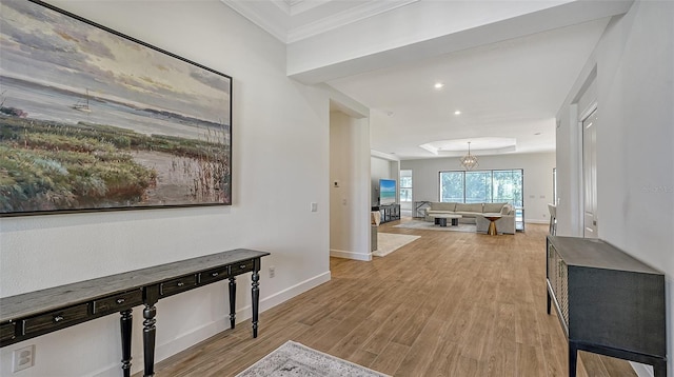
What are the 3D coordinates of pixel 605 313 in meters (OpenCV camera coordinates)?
(1.55, 0.72, 1.74)

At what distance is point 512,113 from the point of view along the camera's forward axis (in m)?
5.73

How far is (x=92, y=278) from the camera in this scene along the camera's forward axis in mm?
1828

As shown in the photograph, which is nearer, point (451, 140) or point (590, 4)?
point (590, 4)

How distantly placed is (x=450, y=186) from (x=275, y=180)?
36.4 feet

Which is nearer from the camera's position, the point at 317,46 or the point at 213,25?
the point at 213,25

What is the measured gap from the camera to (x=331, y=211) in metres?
5.64

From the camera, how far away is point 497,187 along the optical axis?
12.0m

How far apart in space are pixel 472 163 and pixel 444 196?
12.3 feet

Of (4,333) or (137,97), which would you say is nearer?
(4,333)

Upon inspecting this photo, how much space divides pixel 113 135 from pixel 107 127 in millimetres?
51

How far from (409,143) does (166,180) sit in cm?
804

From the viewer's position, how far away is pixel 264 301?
3.12m

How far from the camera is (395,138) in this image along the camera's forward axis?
839 centimetres

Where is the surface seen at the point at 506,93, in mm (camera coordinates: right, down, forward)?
(2584, -1457, 4590)

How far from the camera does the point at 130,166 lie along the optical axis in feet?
6.53

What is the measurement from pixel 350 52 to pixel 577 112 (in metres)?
3.45

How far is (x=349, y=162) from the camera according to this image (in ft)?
17.7

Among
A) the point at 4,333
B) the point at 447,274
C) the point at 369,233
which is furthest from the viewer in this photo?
the point at 369,233

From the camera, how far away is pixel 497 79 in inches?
159

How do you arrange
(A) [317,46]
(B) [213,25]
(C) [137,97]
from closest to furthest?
(C) [137,97] < (B) [213,25] < (A) [317,46]

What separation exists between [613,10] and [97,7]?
3.47 m

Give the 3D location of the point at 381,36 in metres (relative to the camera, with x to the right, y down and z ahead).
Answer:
(0.42, -1.42, 2.80)
